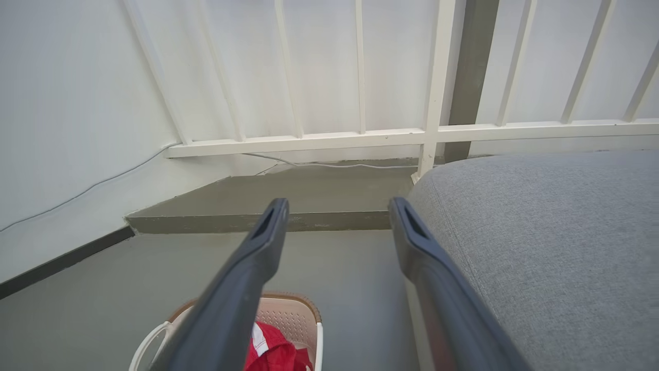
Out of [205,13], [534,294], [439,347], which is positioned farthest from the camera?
[205,13]

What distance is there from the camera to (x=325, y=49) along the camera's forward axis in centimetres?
86.0

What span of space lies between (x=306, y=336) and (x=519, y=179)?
0.422m

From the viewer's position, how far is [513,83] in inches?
25.70

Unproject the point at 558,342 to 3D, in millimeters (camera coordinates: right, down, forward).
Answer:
(179, 124, 187)

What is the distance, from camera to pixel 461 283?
0.068 m

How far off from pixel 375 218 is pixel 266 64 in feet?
2.176

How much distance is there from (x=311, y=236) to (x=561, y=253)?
615mm

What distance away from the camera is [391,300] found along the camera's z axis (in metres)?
0.576

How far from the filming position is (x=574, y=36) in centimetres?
62.7

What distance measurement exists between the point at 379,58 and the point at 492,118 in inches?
17.71

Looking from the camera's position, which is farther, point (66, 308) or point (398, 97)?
point (398, 97)

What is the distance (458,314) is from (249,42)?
1.006 metres

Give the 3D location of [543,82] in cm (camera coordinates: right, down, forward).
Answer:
(61.6, -29.3, 70.1)

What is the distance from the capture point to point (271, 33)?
2.759ft

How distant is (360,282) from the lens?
625mm

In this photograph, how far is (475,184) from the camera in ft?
1.196

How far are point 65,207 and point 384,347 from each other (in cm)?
95.9

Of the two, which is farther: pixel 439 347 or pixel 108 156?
pixel 108 156

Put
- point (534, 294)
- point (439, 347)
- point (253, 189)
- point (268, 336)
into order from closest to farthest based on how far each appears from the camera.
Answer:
point (439, 347) < point (534, 294) < point (268, 336) < point (253, 189)

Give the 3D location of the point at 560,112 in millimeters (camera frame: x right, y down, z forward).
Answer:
(703, -219, 740)

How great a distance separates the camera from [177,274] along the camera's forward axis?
703 mm

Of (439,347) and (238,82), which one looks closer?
(439,347)
